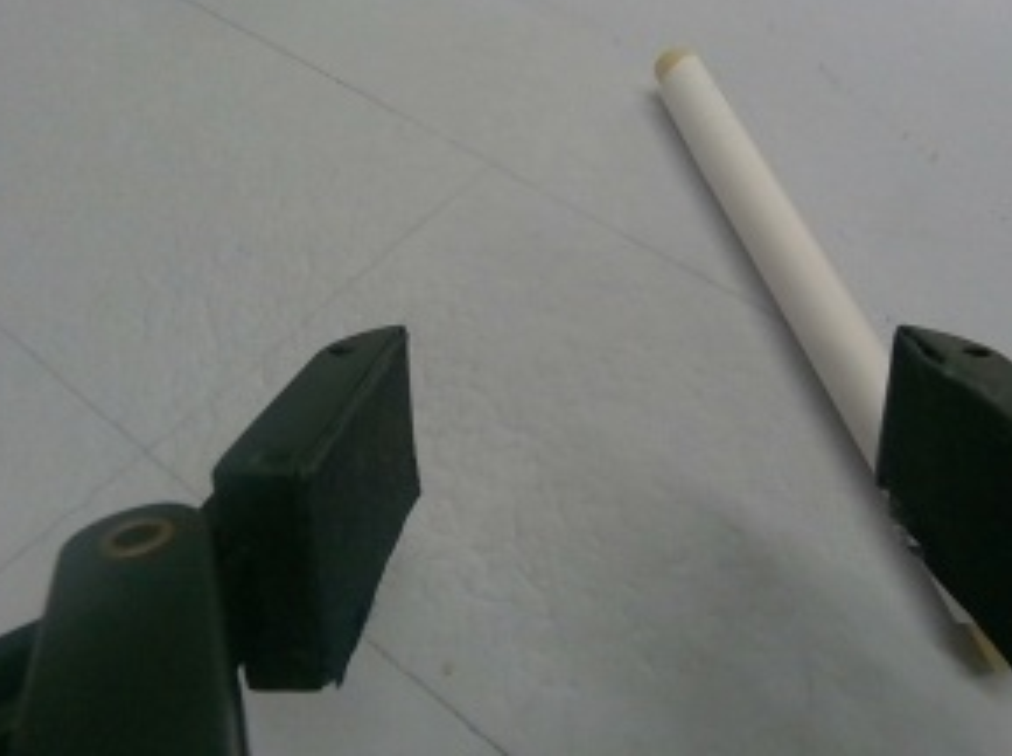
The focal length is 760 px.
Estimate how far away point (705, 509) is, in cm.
12.8
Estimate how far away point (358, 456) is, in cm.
7.8
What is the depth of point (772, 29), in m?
0.216
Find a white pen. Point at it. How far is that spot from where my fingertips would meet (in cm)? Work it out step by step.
Where the fingertips would meet: pixel (640, 379), depth ≈ 11.2 cm
White pen: pixel (768, 246), depth ≈ 15.6 cm
Ahead = object depth - fingertip depth = 15.6 - 11.2 = 4.4 cm
Right of the fingertips ≈ 3.0 cm
Down from the fingertips ≈ -2.5 cm
Distance = √(ahead² + right² + down²) = √(4.4² + 3.0² + (-2.5)²) = 5.9 cm
